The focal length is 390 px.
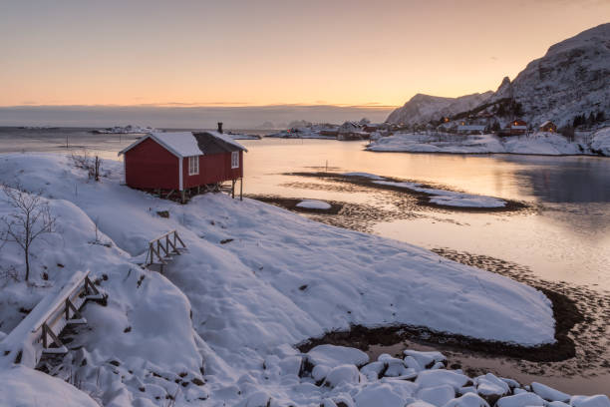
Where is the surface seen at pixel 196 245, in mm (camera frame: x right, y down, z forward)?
(-4969, 1947, 18094)

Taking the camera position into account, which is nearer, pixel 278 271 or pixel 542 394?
pixel 542 394

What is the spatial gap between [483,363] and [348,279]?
667 centimetres

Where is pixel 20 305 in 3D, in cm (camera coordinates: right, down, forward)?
(-719, 258, 995)

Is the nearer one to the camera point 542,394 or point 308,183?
point 542,394

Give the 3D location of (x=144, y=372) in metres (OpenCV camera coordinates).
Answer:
(-3.86, 4.06, 9.45)

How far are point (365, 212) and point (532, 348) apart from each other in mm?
21482

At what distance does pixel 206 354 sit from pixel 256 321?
2841 mm

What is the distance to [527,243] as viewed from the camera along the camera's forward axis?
87.8 feet

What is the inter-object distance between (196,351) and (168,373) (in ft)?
4.17

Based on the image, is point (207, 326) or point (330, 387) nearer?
point (330, 387)

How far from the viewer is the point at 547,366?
41.9ft

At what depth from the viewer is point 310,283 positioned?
56.8 feet

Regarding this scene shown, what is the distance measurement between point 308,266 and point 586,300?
1265 centimetres

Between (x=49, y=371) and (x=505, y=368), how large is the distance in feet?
41.7

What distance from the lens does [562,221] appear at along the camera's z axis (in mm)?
33250

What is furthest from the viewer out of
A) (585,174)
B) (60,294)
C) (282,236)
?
(585,174)

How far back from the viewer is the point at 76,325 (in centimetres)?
991

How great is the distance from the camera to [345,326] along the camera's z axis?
14945 millimetres

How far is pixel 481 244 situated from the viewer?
26.2 meters

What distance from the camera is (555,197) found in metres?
45.5

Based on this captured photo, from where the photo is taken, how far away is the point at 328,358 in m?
12.2

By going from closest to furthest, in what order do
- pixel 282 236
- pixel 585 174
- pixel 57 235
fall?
pixel 57 235 < pixel 282 236 < pixel 585 174
